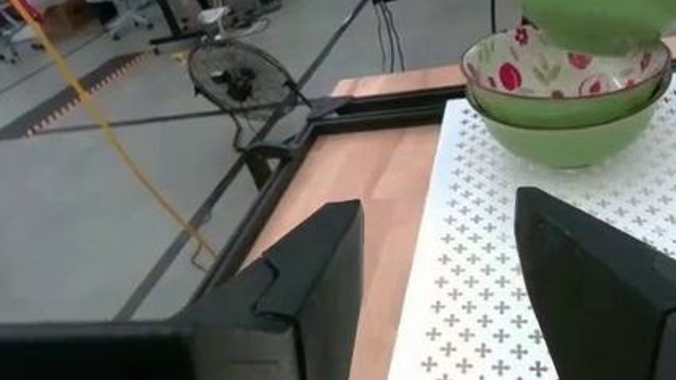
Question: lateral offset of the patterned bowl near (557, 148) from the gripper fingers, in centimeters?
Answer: 8.7 centimeters right

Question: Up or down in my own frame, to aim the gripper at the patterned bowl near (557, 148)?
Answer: down

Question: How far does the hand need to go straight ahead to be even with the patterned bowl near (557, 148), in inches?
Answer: 6.8 inches

